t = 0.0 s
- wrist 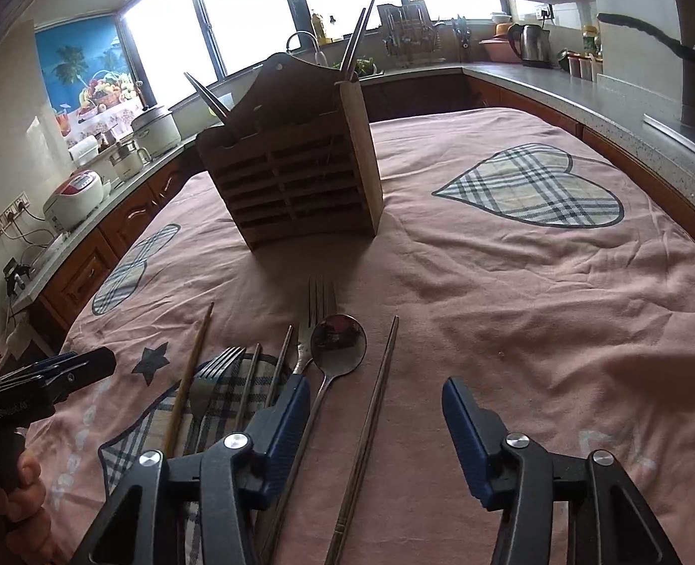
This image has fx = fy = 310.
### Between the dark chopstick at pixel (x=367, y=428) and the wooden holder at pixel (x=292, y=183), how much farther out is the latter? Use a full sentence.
The range offset of the wooden holder at pixel (x=292, y=183) beyond the dark chopstick at pixel (x=367, y=428) is 11 cm.

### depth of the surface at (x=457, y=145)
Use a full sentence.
The estimated depth of the surface at (x=457, y=145) from the camera is 40 cm.

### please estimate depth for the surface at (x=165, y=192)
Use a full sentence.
From where the picture was taken, the surface at (x=165, y=192) is about 128 cm away.

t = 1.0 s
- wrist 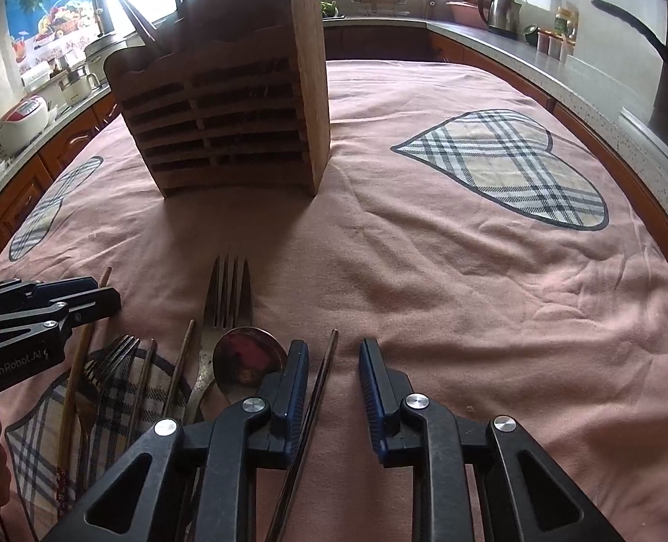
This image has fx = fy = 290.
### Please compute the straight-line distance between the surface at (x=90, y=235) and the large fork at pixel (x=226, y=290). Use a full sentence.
Taking depth into account, the surface at (x=90, y=235) and the large fork at pixel (x=226, y=290) are 18 cm apart.

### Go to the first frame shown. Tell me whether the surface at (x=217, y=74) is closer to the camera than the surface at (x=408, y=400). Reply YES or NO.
NO

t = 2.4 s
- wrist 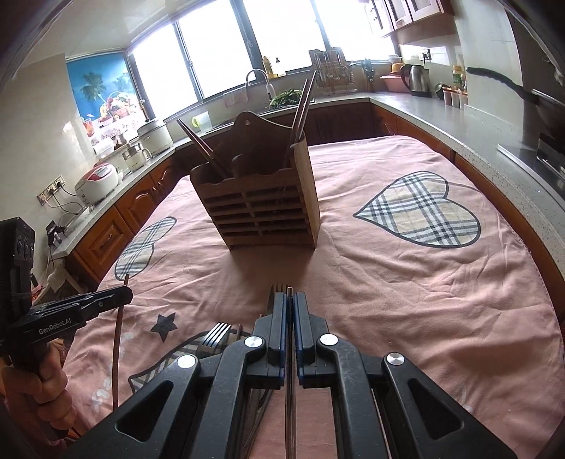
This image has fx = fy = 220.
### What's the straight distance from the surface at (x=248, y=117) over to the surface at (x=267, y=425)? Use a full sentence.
The direct distance between the surface at (x=248, y=117) and the surface at (x=267, y=425) works out to 35 cm.

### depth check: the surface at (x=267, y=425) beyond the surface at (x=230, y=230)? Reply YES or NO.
NO

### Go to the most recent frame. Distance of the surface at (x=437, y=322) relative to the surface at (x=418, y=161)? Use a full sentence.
In the real scene, the surface at (x=418, y=161) and the surface at (x=437, y=322) are separated by 38 cm, point to point.

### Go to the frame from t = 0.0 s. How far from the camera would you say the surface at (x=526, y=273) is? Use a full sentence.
The estimated depth of the surface at (x=526, y=273) from the camera is 19 cm.

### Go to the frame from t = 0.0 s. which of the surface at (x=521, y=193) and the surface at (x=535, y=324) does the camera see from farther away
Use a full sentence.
In terms of distance to the camera, between the surface at (x=521, y=193) and the surface at (x=535, y=324) the larger belongs to the surface at (x=521, y=193).

